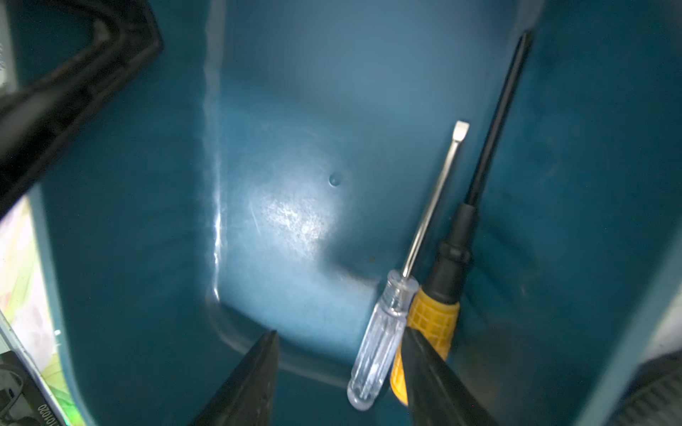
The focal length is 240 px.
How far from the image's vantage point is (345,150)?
0.113 meters

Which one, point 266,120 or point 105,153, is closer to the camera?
point 105,153

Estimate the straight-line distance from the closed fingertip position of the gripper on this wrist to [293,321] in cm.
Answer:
5.5

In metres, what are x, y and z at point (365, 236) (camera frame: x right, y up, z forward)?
(0.015, -0.013, 0.126)

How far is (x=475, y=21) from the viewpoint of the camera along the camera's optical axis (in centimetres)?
9.3

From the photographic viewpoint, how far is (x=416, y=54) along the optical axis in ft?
0.320

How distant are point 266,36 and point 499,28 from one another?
0.094m

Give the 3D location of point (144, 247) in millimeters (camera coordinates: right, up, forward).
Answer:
(-86, -16, 106)

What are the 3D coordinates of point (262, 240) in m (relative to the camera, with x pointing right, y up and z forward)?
(-0.042, -0.016, 0.133)

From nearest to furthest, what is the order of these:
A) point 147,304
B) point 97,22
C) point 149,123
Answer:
1. point 97,22
2. point 149,123
3. point 147,304

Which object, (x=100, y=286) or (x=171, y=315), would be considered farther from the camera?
(x=171, y=315)

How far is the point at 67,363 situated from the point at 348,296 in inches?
4.57

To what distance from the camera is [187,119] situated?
0.104 meters

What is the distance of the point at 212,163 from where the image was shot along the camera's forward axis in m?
0.117

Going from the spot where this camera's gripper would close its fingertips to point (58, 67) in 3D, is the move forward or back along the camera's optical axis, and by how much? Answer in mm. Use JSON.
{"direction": "back", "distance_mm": 32}

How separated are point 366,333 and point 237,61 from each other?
141mm

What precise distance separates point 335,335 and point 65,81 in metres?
0.145

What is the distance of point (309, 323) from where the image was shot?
14.2 centimetres

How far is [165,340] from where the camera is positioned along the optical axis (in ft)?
0.388

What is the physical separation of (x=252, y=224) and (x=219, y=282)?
42 mm

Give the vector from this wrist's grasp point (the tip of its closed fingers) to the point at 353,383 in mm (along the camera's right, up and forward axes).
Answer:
(8, -41, 40)

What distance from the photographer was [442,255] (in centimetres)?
10.9

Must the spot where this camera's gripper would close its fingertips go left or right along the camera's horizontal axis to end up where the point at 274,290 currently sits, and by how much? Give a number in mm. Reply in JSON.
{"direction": "left", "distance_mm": 38}

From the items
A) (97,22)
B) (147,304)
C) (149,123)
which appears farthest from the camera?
(147,304)

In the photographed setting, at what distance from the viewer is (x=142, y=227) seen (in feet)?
0.340
